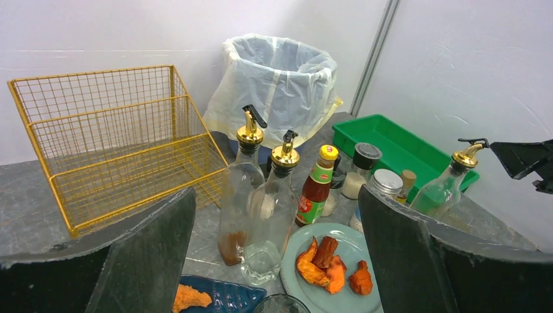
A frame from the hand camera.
**Question:** What's the camera's distance to the small bottle at pixel (315,189)? Answer in inches.
**Answer:** 21.0 in.

**Question:** how far is the small bottle at pixel (315,189) off the gripper centerline, left or right? Answer in inches.
**Answer:** Right by 2.7 in.

**Question:** Is the blue ribbed dish at pixel (237,298) located on the left relative to the gripper in this image? (Y/N)
**Answer:** Y.

**Question:** Current distance from fingertips to the yellow bottle cap at pixel (328,151)? Answer in inches.
**Answer:** 14.2 in.

**Question:** How far forward must the end effector still travel before its fingertips draw level with the shiny gold cap at pixel (285,156)? Answer in inches.
**Answer:** 5.4 in.

**Question:** Give me the side offset to the shiny gold cap at pixel (285,156), measured from the fingertips. Answer in inches.
**Answer:** Right by 0.3 in.

